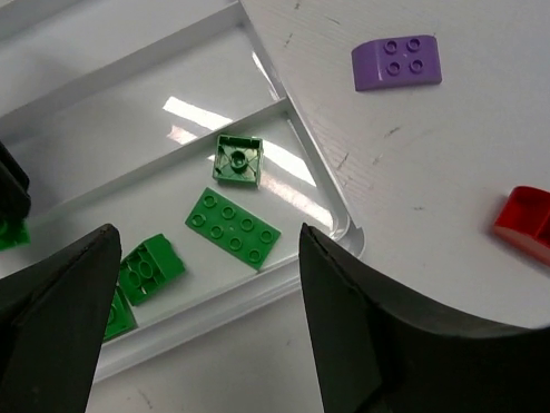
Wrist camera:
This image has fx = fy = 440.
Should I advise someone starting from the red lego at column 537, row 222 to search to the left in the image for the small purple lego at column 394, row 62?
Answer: yes
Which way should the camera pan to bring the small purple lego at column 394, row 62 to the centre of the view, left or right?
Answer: right
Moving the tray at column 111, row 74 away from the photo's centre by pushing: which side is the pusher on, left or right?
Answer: right
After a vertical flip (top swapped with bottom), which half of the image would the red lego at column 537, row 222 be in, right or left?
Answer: right
